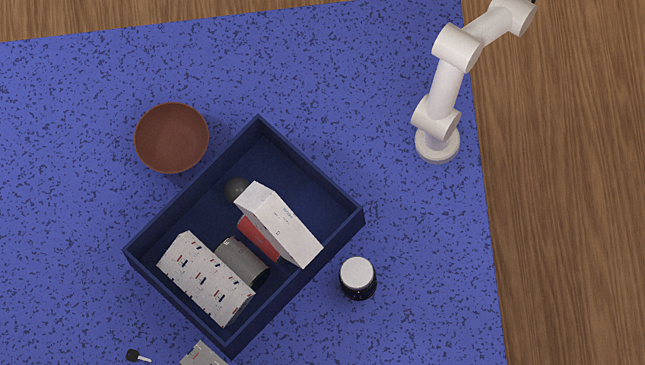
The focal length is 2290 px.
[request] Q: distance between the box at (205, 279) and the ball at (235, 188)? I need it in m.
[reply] 0.2
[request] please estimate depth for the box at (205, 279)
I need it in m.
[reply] 4.7
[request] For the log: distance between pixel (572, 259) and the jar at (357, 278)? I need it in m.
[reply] 1.1
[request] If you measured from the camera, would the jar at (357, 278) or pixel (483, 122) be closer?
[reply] jar at (357, 278)
